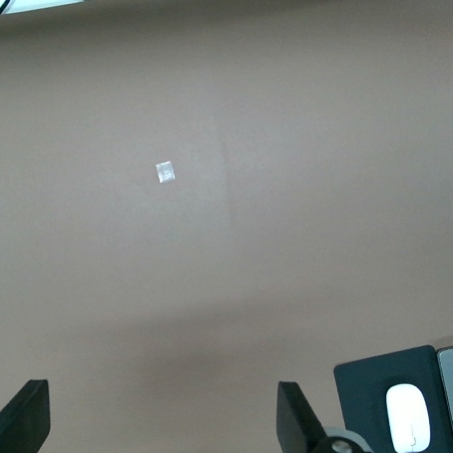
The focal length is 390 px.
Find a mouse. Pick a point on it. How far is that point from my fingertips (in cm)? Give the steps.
Where the fingertips would meet: at (164, 390), depth ≈ 16.4 cm
Mouse: at (405, 418), depth ≈ 60.2 cm
Ahead = object depth − fingertip depth = 60.2 − 16.4 = 43.8 cm
Right of the fingertips ≈ 35.1 cm
Down from the fingertips ≈ 21.2 cm
Distance = √(ahead² + right² + down²) = √(43.8² + 35.1² + 21.2²) = 60.0 cm
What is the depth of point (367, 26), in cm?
58.5
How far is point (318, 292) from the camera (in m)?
0.609
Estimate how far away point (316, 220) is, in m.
0.603
